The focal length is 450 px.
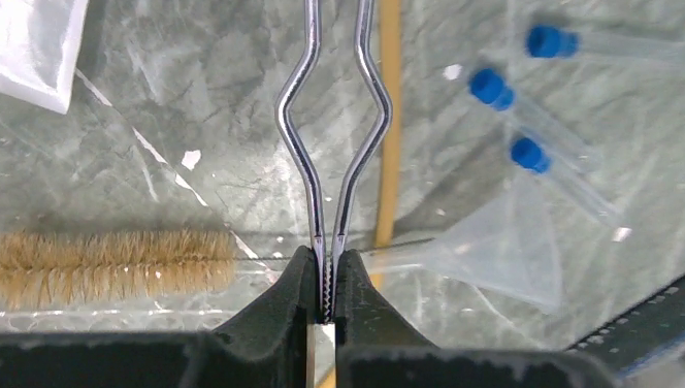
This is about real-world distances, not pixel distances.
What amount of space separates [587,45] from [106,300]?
241 mm

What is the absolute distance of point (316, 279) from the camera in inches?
4.33

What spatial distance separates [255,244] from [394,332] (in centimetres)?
13.3

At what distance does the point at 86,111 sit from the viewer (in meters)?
0.159

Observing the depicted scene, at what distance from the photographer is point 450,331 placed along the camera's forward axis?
26.4 cm

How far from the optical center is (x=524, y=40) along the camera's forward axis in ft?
0.614

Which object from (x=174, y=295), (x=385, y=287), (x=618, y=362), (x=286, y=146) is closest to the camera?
(x=286, y=146)

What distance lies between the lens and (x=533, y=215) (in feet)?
0.773

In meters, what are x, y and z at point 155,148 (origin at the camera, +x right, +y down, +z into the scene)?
(-0.071, -0.017, 0.171)

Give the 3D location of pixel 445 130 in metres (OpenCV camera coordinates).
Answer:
(0.046, -0.028, 0.198)

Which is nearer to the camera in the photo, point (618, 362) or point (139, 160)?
point (139, 160)

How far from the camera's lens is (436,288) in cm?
24.4

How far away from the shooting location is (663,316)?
1.025 feet

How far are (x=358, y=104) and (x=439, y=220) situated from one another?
0.076m

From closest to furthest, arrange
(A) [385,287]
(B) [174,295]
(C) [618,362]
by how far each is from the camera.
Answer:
(B) [174,295], (A) [385,287], (C) [618,362]

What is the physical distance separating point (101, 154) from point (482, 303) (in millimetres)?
211

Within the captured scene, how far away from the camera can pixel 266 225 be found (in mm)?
199

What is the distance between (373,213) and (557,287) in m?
0.139

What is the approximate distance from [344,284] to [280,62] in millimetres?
97

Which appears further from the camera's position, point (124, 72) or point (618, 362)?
point (618, 362)

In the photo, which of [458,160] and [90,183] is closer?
[90,183]

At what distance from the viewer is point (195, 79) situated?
6.42 inches

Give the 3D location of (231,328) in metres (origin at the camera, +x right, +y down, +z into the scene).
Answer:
(-0.020, 0.024, 0.080)
